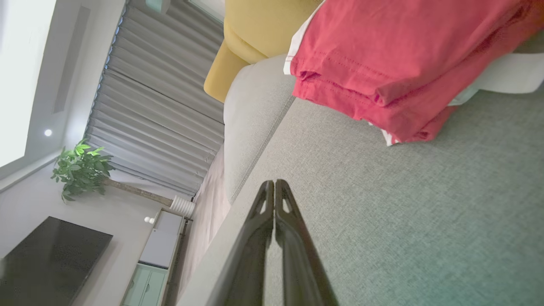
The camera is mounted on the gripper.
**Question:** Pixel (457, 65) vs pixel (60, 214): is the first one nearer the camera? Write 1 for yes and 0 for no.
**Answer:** 1

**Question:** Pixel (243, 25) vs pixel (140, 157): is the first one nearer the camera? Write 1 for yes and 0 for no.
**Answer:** 1

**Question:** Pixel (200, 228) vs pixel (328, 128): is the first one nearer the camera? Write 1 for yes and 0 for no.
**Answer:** 0

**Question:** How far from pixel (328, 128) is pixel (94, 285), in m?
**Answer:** 2.83 meters

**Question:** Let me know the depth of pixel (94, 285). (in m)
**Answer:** 2.02 meters

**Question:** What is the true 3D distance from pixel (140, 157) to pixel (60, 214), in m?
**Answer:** 1.44 meters

